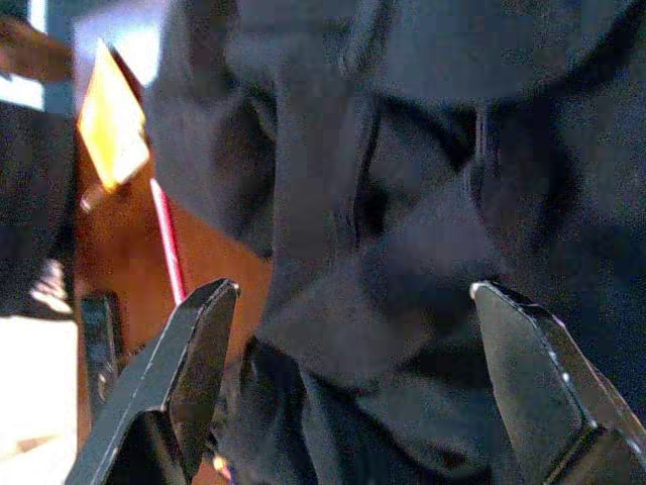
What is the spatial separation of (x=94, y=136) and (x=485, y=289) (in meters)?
0.522

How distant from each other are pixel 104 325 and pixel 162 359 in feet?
1.552

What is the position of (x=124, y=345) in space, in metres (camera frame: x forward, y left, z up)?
(0.468, 0.230, -0.118)

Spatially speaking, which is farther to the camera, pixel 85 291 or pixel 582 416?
pixel 85 291

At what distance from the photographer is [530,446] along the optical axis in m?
0.079

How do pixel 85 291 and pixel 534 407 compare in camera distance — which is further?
pixel 85 291

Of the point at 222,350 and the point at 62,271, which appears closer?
the point at 222,350

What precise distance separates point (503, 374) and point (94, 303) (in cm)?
52.0

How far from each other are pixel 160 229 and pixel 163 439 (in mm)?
365

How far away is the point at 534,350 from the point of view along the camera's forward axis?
7.9 cm

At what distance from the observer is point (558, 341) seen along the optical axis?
3.02 inches

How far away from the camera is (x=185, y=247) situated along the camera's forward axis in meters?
0.362

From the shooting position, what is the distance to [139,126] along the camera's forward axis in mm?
410

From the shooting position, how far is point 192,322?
0.266 ft

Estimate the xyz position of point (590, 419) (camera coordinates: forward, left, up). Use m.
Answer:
(0.063, -0.041, -0.028)

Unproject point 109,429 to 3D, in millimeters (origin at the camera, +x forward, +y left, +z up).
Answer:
(62, 33, -29)

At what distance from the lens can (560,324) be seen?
0.081 meters

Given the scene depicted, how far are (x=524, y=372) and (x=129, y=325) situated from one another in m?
0.464

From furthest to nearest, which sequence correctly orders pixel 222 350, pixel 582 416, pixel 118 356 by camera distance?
pixel 118 356, pixel 222 350, pixel 582 416

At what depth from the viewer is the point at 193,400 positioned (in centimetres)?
7.5

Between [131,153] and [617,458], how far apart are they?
45.8cm

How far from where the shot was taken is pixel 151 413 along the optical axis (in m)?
0.064

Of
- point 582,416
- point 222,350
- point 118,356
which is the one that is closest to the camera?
point 582,416
